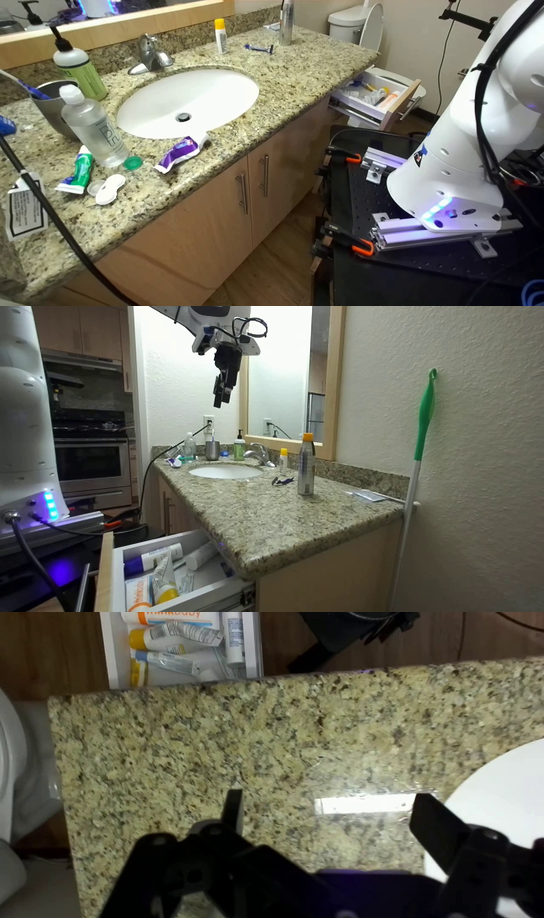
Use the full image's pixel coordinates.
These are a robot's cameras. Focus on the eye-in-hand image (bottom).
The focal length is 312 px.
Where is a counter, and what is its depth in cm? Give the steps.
Location: (169, 744)
Opposite edges: (64, 808), (492, 759)
Size in the image = √((492 - 64)² + (808 - 759)²) = 431 px
Actual size ≈ 62.2 cm
Distance = focal length · actual size / size in the image = 312 · 62.2 / 431 = 45.0 cm
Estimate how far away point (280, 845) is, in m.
0.458
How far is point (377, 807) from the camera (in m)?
0.438
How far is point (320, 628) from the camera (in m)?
0.529
